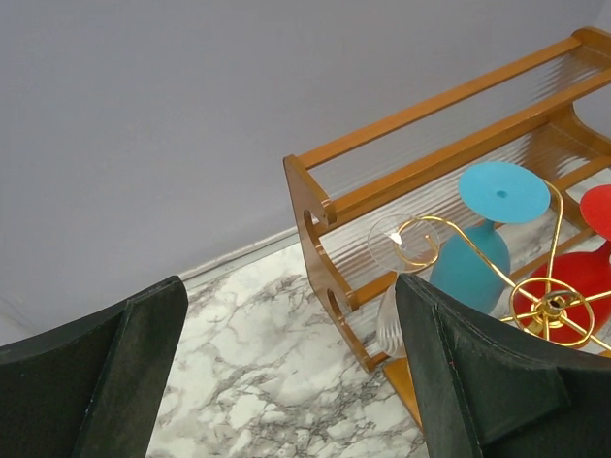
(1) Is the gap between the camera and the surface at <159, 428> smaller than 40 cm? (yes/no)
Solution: no
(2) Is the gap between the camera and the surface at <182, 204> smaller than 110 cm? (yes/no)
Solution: yes
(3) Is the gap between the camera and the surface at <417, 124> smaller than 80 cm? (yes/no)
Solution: yes
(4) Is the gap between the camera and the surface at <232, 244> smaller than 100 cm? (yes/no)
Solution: yes
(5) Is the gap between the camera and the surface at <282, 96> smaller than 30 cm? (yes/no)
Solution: no
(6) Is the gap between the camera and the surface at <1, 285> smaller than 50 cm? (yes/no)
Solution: no
